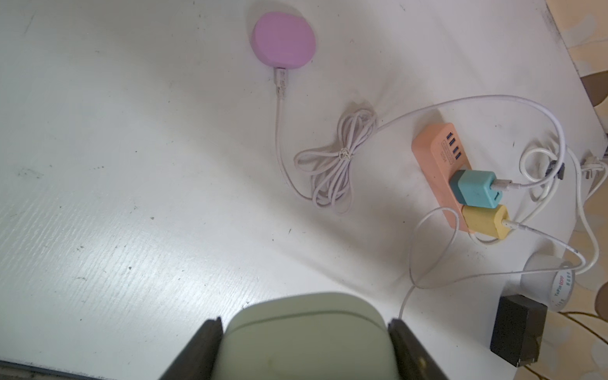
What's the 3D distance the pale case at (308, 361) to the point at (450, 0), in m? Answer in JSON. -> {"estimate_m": 0.438}
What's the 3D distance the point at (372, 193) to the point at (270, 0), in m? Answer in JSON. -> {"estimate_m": 0.227}
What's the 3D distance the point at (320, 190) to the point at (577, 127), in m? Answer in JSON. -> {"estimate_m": 0.605}
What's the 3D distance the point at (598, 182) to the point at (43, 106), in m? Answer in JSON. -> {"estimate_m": 1.006}
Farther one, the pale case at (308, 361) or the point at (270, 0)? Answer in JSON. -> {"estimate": "point at (270, 0)"}
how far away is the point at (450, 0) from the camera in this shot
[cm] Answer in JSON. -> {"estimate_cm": 34.4}
